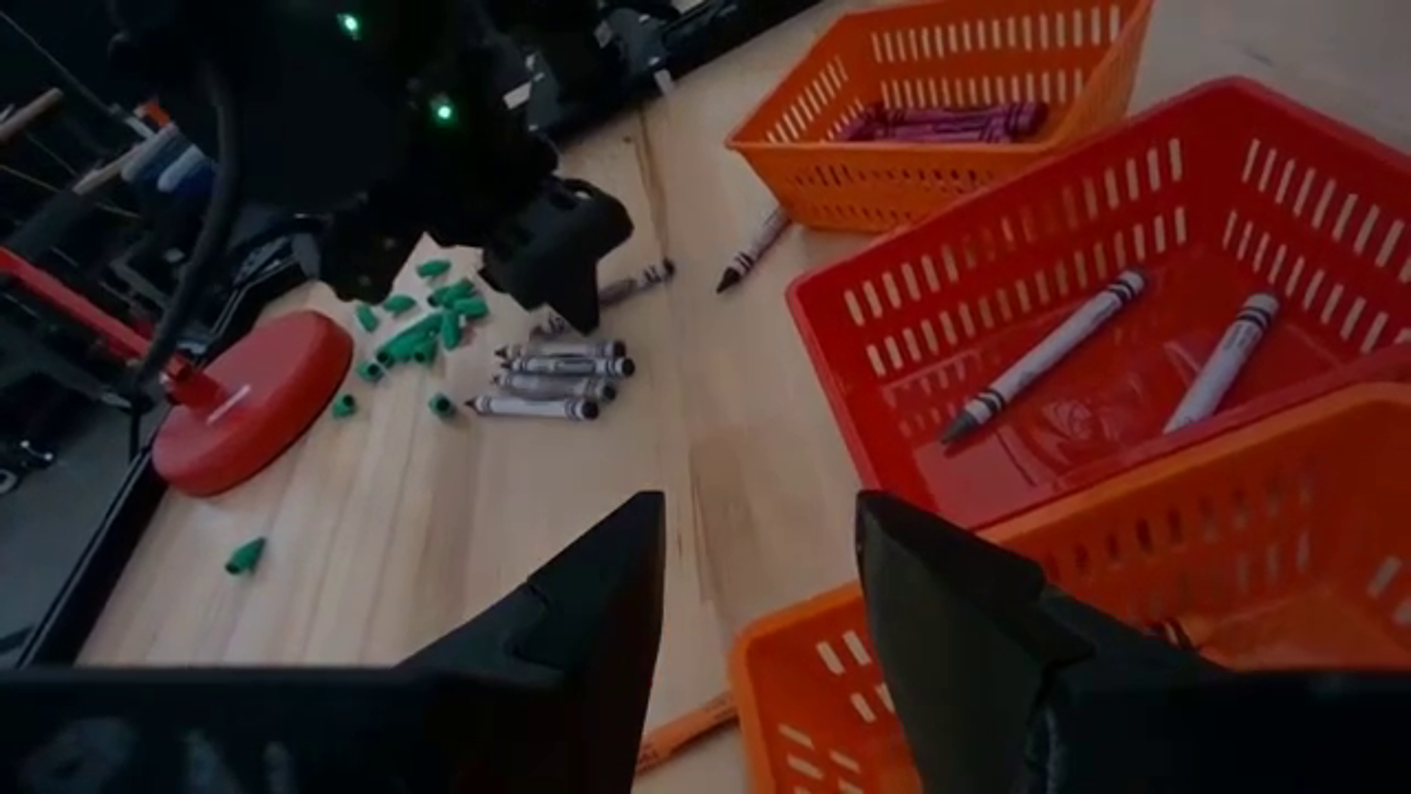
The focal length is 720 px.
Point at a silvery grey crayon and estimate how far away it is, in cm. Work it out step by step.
Position in the image: (1118, 294)
Opposite edges: (942, 441), (1141, 274)
Apparent span = √((1141 − 942)² + (441 − 274)²) = 260 px
Actual span ≈ 8.9 cm
Depth = focal length × actual span ÷ apparent span = 720 × 8.9 ÷ 260 = 24.6 cm
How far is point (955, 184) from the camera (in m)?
0.268
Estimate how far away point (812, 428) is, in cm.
27.7
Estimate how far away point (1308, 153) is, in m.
0.189
